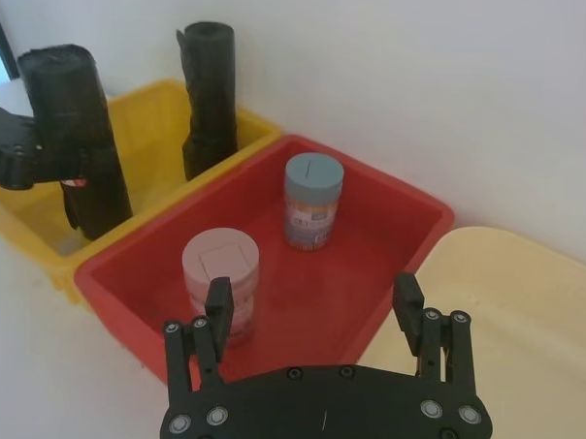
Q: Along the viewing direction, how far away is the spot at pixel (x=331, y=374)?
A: about 0.115 meters
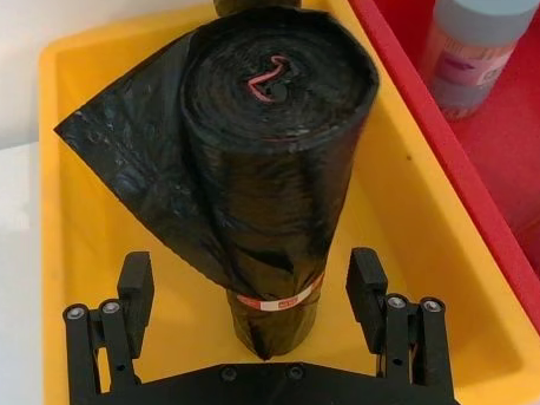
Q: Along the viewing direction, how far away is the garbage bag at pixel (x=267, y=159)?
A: about 0.100 meters
